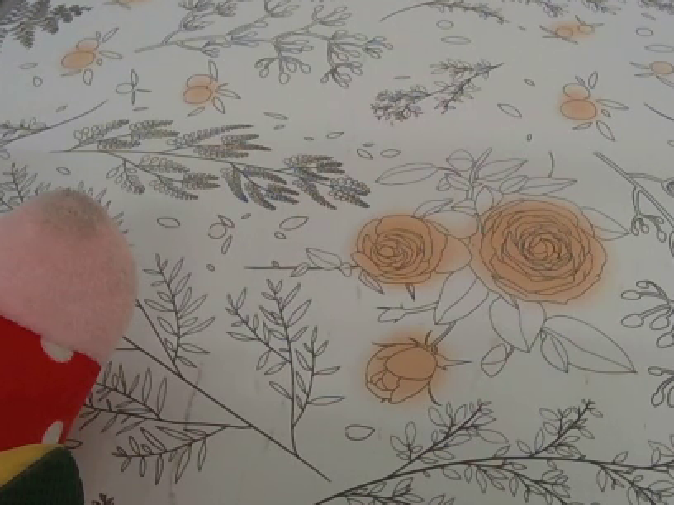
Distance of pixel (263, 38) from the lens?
around 26.4 cm

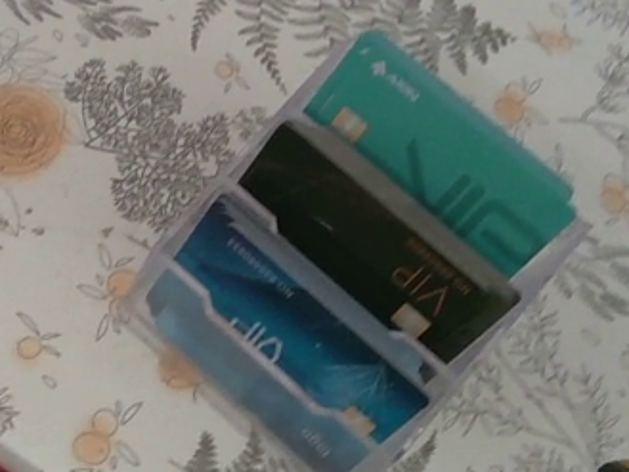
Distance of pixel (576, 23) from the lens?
around 36.6 cm

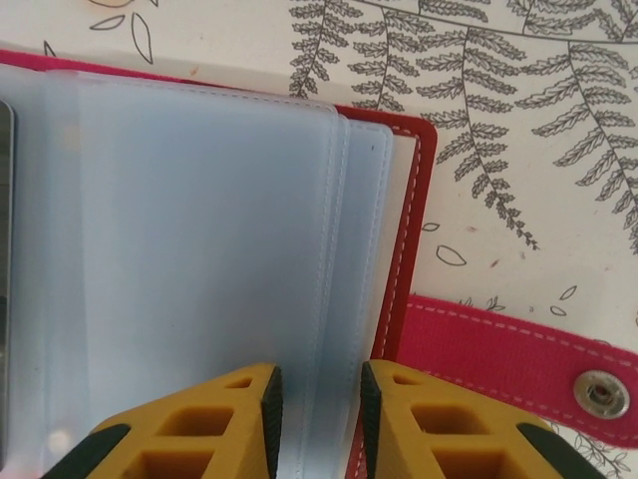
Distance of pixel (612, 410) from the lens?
around 10.3 cm

